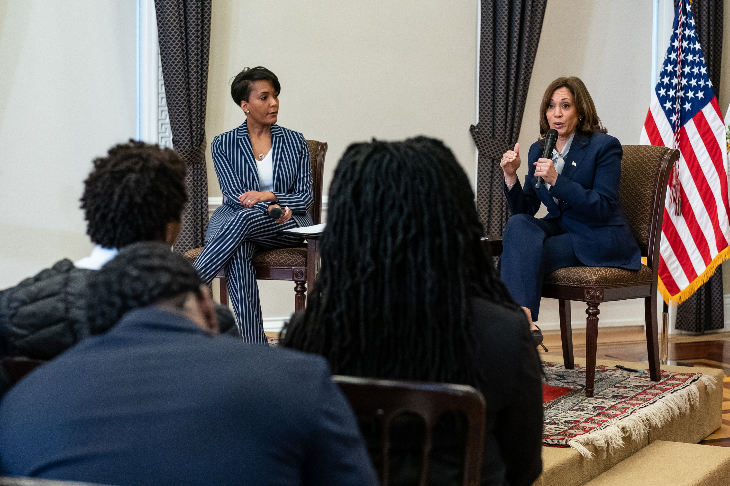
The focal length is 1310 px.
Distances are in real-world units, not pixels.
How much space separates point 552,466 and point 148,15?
4207mm

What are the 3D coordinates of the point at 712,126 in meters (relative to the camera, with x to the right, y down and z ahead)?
(2.16, -0.73, 8.16)

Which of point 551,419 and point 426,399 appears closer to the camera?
point 426,399

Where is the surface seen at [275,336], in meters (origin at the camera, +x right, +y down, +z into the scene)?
(-0.50, 0.52, 7.29)

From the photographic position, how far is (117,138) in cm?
726

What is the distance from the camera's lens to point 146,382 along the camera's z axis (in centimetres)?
126

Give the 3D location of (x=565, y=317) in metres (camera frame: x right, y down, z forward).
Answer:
(0.96, 0.36, 6.29)

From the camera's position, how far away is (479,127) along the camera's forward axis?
857 centimetres

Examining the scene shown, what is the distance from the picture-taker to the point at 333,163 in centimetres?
816

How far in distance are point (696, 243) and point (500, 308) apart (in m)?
6.54

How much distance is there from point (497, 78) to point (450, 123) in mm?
425

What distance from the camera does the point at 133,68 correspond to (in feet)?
23.8

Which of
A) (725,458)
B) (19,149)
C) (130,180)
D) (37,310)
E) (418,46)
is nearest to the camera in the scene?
(37,310)

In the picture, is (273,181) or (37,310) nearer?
(37,310)

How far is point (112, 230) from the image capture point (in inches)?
105

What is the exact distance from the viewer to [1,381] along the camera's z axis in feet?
5.98

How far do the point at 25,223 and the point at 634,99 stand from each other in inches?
188

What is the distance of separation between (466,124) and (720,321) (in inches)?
102

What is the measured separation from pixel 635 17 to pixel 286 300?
3524 mm

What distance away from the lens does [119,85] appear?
23.7 feet

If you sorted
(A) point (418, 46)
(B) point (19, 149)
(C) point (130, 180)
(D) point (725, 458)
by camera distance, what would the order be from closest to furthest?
(C) point (130, 180), (D) point (725, 458), (B) point (19, 149), (A) point (418, 46)

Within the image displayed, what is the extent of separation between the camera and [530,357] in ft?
6.21

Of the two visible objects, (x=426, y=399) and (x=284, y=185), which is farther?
(x=284, y=185)
